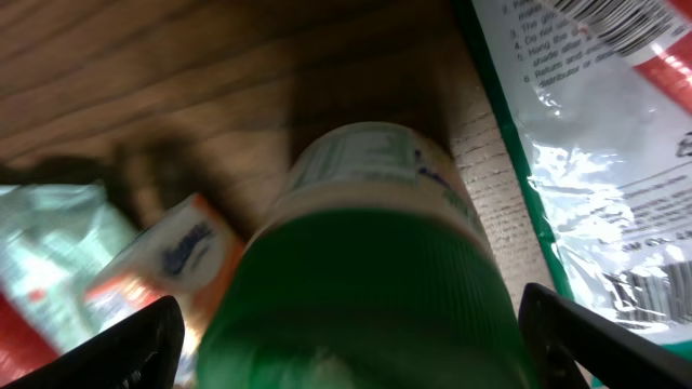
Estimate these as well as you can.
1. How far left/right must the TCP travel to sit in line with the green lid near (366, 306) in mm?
Right by 4 mm.
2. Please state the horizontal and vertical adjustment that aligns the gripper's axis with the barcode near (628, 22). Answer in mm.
Right by 68 mm and up by 74 mm.
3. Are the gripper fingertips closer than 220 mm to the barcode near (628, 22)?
Yep.
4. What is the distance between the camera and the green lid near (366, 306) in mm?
57 mm.
